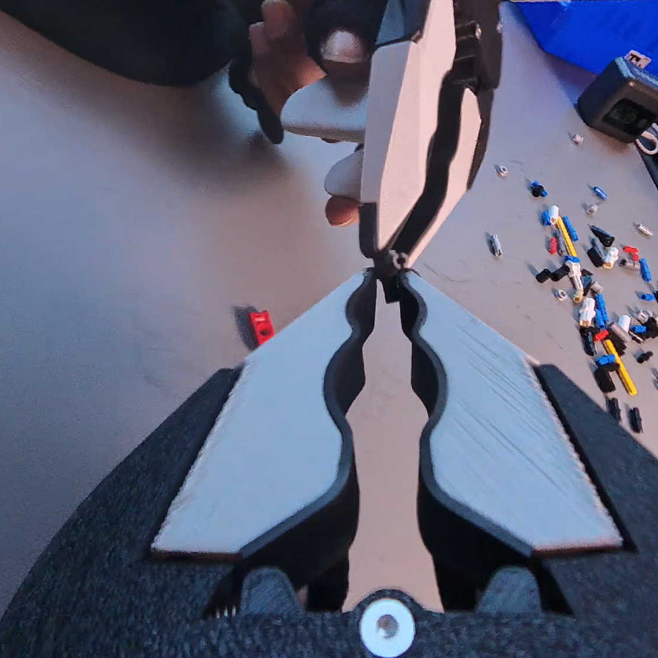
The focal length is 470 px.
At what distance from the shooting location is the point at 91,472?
17.1 cm

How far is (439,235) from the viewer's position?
0.974ft

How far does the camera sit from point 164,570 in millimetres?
65

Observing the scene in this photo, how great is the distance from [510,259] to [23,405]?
275mm

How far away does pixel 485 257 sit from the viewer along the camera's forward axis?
0.302 m

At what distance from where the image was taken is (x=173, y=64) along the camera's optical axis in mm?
270

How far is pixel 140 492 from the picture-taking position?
0.076 metres

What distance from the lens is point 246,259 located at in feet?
0.773

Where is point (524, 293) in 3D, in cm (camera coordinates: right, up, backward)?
(13.2, 2.4, -29.8)

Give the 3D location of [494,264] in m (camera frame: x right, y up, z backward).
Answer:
(0.113, 0.043, -0.302)

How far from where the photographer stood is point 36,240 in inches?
8.09

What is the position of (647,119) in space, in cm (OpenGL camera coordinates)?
(34.5, 22.5, -46.1)

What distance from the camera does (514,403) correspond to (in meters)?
0.083
